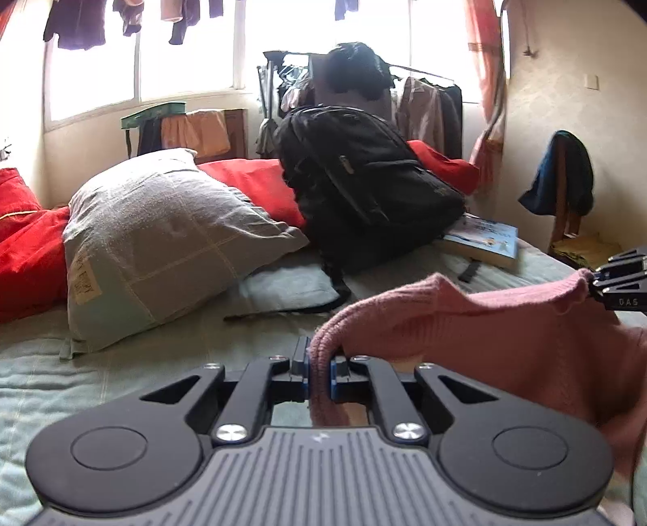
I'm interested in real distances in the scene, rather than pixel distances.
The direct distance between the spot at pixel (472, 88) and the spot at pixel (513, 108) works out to 38cm.
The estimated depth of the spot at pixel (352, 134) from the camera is 57cm.
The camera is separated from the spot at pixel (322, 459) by 5cm.
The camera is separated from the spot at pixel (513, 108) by 141cm.
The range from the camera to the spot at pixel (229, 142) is 152cm.
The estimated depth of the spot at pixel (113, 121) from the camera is 157cm.
